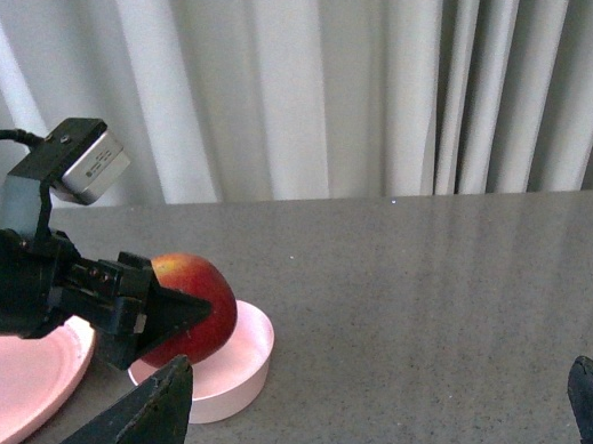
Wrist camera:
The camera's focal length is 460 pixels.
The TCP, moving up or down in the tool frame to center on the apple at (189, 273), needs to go 10.5 centimeters down.
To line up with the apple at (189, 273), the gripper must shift left.
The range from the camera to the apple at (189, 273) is 34.1 centimeters.
